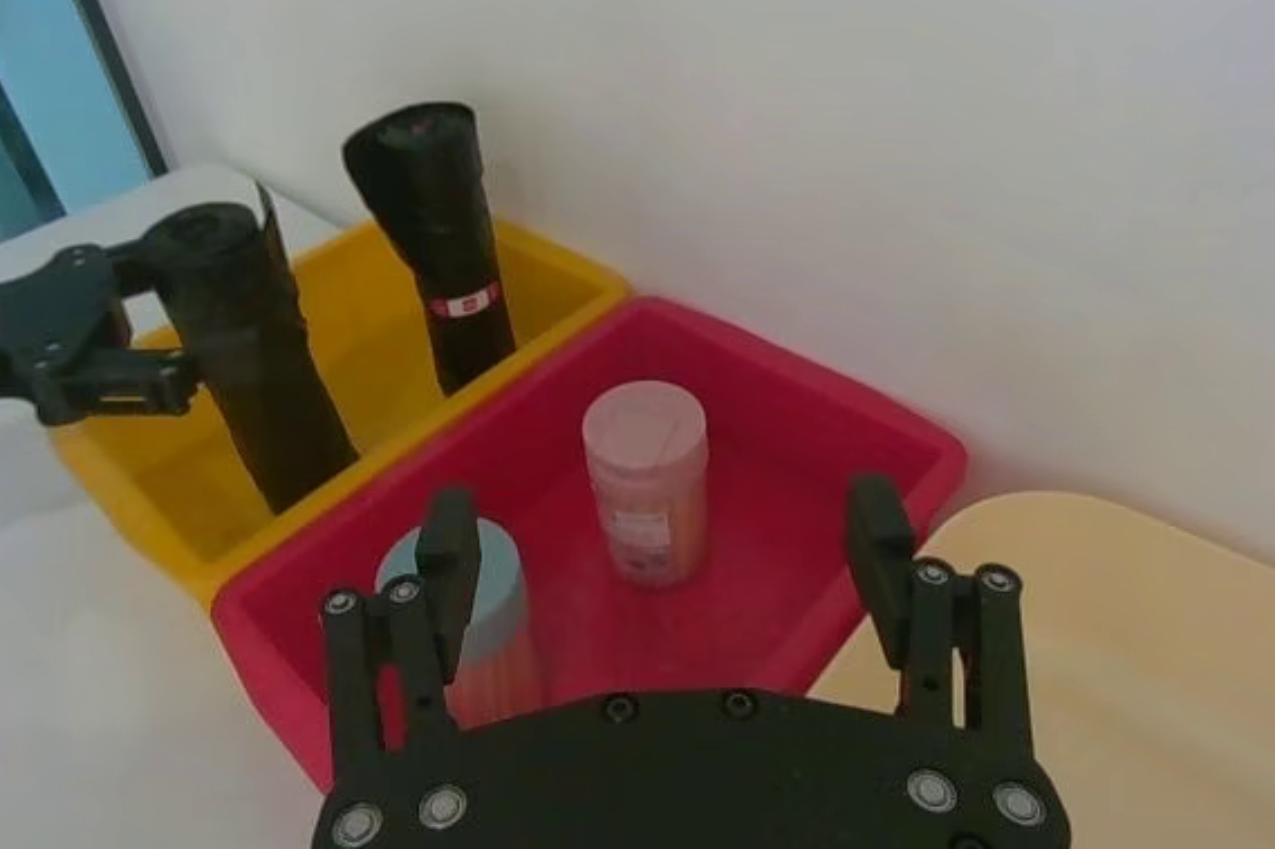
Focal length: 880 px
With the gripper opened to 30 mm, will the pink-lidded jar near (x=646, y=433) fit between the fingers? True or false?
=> false
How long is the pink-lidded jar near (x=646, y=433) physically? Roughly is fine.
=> 86 mm
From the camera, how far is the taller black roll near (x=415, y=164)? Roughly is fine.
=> 385 mm
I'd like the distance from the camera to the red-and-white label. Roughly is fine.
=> 434 mm
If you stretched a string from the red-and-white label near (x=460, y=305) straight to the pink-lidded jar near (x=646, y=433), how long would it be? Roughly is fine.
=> 136 mm
